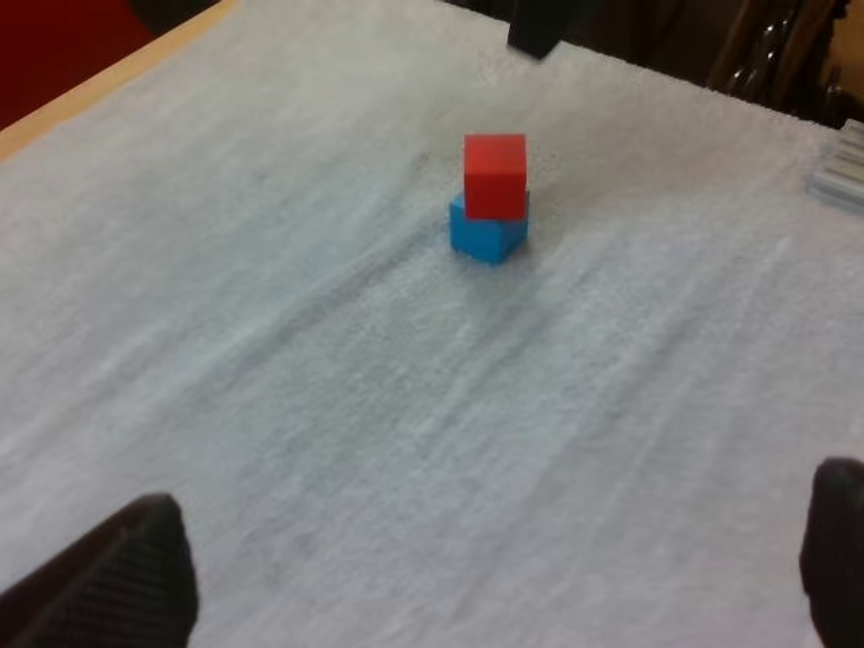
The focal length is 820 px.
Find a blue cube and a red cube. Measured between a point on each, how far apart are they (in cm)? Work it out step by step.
Blue cube: at (488, 242), depth ≈ 54.0 cm
Red cube: at (496, 158), depth ≈ 51.0 cm
Offset across the image ≈ 4.8 cm
Depth offset = 54.0 − 51.0 = 3.0 cm
Straight-line distance = √(offset across the image² + depth offset²) = √(4.8² + 3.0²) = 5.7 cm
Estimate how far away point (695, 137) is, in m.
0.631
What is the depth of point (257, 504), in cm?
43.7
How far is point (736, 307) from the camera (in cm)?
51.2
